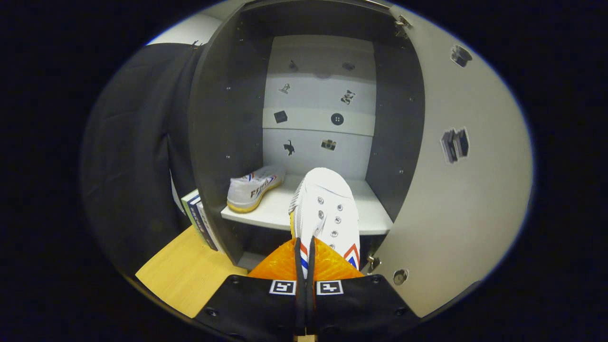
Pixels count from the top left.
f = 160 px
### I want to know how far the pale shelf at column 275, row 209 is from the camera. (in centimetres)
31.6 cm.

### What's the length of the vector from the shoe cabinet at column 223, row 142 to the spot at column 274, row 71 in centimetres?
32.2 cm.

### Checking: how far is the spot at column 337, row 119 from the pale shelf at column 275, row 209 in centimetres?
32.9 cm.

### Along the viewing direction, how far away is the back panel at column 318, row 118 in centimetres?
42.7 cm.

